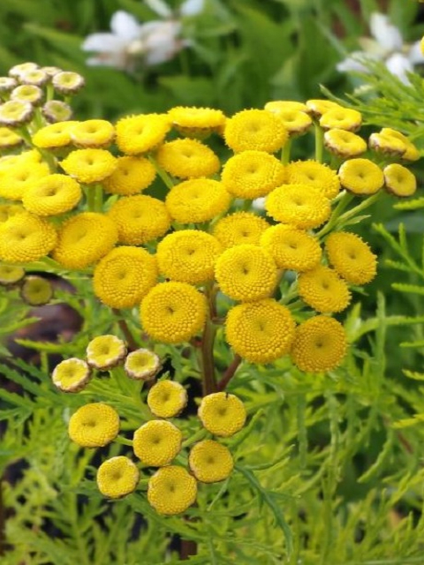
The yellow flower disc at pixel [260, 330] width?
approx. 10 millimetres
